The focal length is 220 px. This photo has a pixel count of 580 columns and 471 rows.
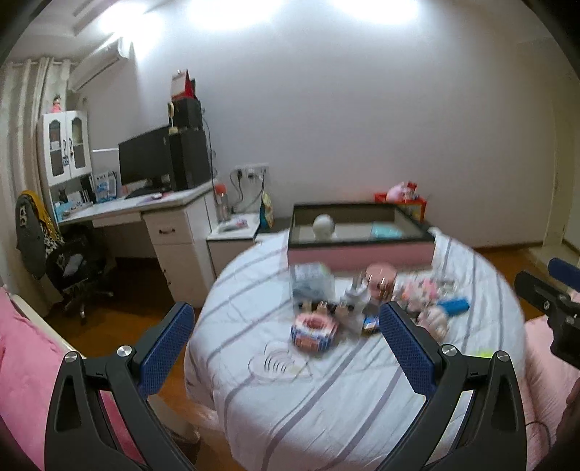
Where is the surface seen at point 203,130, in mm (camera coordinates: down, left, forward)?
(-721, 538, 1293)

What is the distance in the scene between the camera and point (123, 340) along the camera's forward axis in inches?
40.33

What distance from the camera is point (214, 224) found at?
140.0 cm

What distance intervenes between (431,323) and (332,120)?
140.1cm

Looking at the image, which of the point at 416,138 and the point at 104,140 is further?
the point at 104,140

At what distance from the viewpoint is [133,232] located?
179.3 centimetres

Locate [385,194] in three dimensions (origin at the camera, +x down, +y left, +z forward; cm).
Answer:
(-31.2, -70.9, 144.1)

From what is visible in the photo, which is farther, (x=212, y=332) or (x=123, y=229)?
(x=123, y=229)

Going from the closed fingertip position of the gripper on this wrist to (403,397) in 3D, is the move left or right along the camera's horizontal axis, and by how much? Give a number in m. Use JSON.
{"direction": "right", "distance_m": 0.115}

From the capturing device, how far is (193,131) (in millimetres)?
1169

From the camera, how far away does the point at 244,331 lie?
26.4cm

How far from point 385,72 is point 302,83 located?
602mm

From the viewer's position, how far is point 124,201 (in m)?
1.26

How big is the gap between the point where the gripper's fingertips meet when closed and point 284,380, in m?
0.13

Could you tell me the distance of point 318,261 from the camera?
0.38m

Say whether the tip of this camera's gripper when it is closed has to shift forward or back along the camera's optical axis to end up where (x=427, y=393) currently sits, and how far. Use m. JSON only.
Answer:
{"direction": "back", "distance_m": 0.080}

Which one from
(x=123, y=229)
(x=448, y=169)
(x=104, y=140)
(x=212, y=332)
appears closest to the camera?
(x=212, y=332)

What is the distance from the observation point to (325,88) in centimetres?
120.8

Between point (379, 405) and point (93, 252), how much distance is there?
6.252 ft

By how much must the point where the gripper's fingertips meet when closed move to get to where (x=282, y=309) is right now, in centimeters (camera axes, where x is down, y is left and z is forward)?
(6.4, 0.3, 17.1)

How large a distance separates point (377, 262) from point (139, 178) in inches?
65.71

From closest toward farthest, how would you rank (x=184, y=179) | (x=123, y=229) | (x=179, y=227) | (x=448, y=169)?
(x=179, y=227) < (x=184, y=179) < (x=448, y=169) < (x=123, y=229)

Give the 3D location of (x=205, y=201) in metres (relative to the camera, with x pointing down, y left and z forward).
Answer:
(-0.227, 0.478, 1.288)

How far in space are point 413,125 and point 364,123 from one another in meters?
0.38

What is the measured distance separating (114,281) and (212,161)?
146.8 cm

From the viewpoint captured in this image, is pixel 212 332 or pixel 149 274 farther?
pixel 149 274

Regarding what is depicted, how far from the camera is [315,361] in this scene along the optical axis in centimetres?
21.5
